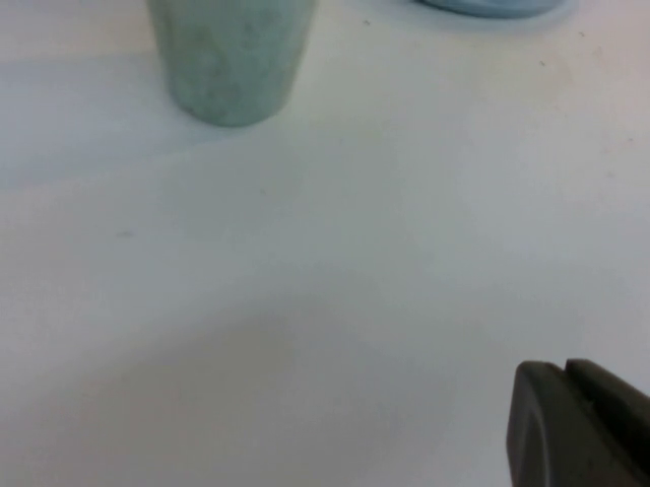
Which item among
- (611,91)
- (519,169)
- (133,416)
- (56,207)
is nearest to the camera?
(133,416)

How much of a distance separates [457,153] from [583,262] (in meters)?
0.079

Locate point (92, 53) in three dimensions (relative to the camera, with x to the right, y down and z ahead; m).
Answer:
(-0.107, -0.093, 0.289)

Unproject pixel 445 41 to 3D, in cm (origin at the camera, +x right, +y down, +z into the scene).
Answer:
(7.3, -12.3, 36.1)

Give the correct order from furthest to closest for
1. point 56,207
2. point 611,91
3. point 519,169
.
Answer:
point 611,91
point 519,169
point 56,207

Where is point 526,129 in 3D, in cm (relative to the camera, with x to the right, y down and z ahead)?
(10.9, -6.5, 32.8)

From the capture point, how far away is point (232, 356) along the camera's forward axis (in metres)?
0.221

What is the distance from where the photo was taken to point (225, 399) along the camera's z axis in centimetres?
21.2

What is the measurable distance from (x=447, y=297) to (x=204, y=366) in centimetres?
10.4

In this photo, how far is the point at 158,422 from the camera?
0.662 feet

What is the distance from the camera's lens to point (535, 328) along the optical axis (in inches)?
10.06

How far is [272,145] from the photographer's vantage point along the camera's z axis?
282 millimetres

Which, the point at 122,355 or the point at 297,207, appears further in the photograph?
the point at 297,207

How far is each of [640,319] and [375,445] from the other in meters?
0.138

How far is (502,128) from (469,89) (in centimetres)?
3.1

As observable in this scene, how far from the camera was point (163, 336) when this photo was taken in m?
0.219

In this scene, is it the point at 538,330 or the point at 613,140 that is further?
the point at 613,140

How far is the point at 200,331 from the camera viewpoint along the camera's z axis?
0.224 meters

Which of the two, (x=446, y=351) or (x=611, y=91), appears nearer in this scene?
(x=446, y=351)

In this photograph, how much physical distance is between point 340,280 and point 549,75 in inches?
7.98

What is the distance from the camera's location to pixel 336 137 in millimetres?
296

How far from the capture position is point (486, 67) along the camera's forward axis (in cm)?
35.4

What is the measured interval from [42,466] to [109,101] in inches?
6.25
